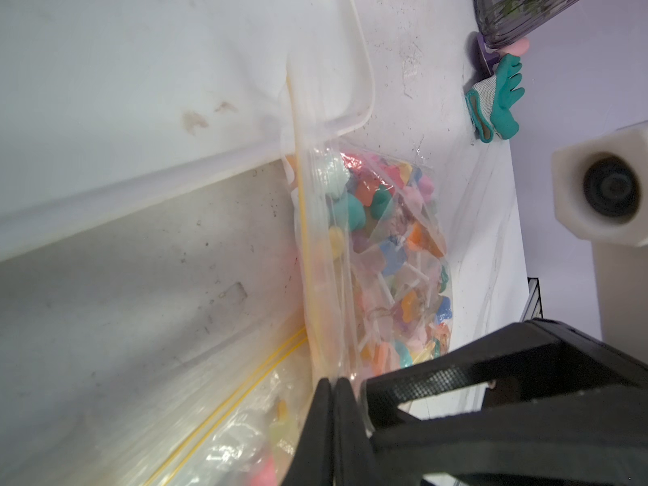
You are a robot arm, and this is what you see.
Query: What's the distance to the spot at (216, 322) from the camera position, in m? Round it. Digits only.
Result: 0.12
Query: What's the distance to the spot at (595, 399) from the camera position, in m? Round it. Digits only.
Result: 0.08
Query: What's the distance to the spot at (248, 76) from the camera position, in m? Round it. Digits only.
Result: 0.13
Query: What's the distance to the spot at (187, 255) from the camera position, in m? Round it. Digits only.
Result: 0.11
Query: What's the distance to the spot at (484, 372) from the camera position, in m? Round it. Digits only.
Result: 0.11
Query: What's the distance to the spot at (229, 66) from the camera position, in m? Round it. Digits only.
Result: 0.12
